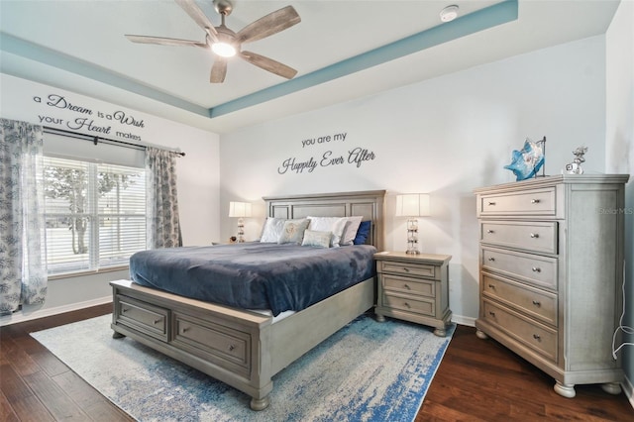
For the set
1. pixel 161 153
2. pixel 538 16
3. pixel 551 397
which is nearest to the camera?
pixel 551 397

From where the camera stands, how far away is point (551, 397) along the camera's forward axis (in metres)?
1.77

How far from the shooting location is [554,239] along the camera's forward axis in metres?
1.92

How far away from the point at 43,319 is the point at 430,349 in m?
4.22

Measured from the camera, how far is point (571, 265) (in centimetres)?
185

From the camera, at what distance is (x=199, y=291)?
2010 millimetres

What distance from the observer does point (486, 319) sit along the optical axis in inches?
100

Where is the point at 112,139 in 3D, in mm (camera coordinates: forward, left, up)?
(3930, 2893, 1016)

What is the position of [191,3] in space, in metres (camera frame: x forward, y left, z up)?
(1.79, 0.81, 1.33)

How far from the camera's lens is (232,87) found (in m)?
3.81

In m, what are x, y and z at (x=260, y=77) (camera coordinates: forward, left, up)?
(3.54, 0.73, 1.70)

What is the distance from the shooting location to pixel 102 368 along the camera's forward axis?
2150mm

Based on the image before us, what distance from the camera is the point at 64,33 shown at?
2.65 metres

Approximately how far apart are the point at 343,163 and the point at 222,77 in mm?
1883

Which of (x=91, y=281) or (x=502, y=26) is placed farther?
(x=91, y=281)

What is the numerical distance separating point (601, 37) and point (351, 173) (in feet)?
8.73

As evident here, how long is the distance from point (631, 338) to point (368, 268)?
1929mm

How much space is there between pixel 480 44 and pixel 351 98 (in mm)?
1621

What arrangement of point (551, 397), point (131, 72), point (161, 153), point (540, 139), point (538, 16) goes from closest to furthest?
point (551, 397) → point (538, 16) → point (540, 139) → point (131, 72) → point (161, 153)

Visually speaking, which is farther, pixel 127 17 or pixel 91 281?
pixel 91 281

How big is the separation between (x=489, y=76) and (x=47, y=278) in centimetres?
548

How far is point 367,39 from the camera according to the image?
9.05ft
